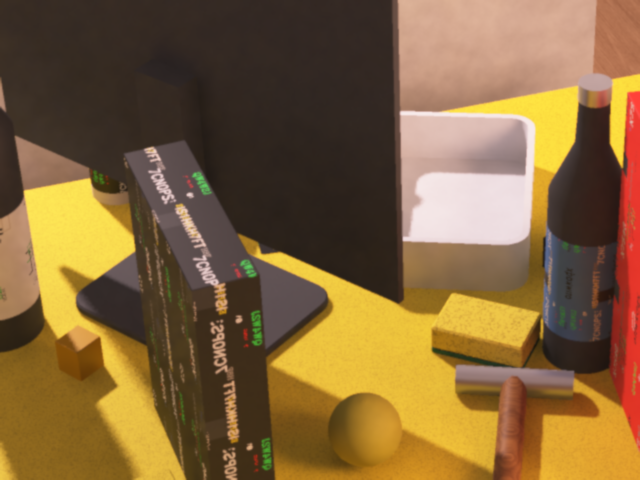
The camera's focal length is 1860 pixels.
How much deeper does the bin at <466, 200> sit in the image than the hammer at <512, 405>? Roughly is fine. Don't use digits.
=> one foot
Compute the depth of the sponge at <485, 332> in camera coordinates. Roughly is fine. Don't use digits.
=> six feet
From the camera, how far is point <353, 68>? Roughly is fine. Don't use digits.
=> five feet
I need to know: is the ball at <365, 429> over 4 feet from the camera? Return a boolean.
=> true
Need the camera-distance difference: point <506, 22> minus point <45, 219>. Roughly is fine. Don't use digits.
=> one foot
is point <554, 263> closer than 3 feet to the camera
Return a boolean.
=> false
